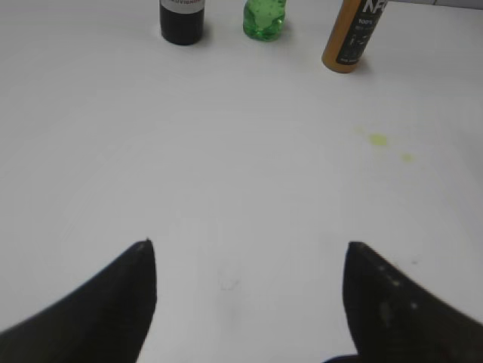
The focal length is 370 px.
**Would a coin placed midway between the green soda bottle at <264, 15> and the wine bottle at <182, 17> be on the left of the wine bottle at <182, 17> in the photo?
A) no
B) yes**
A

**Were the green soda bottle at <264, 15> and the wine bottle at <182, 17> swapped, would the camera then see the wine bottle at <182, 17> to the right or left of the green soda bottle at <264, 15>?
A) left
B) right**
B

